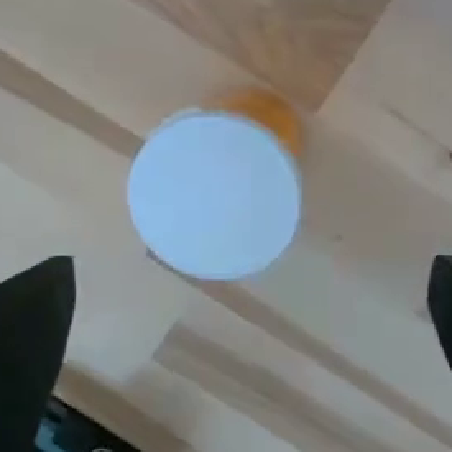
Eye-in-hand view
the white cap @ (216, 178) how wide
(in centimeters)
4.6 cm
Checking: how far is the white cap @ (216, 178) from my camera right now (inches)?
5.4 in
